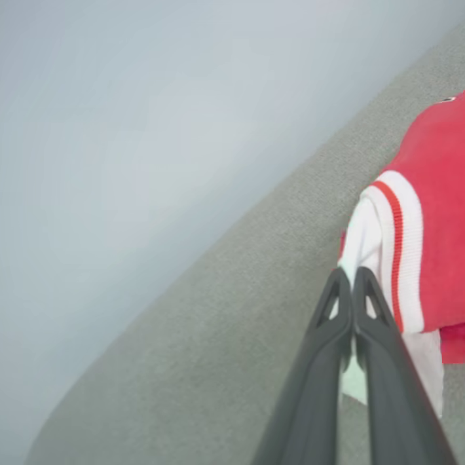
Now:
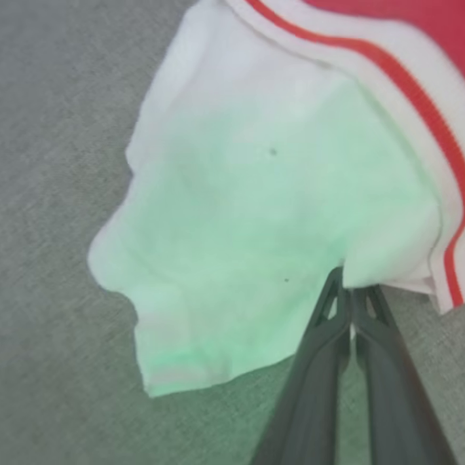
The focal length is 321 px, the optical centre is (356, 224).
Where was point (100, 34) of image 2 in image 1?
[232, 307]
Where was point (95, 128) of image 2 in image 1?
[233, 368]
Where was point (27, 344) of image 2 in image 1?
out of view
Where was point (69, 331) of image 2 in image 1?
out of view
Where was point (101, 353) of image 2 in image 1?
out of view
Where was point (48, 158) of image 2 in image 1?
[207, 387]
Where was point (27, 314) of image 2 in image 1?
out of view
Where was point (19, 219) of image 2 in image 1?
[191, 426]
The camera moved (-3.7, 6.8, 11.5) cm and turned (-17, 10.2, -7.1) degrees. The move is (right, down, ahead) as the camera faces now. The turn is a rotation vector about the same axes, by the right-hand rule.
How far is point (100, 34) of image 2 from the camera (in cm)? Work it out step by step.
In image 1: (232, 307)
Lens distortion: too large to triangulate
Estimated depth ≈ 15.0 cm
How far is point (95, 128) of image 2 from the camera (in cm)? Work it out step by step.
In image 1: (233, 368)
Lens distortion: too large to triangulate
Estimated depth ≈ 14.2 cm
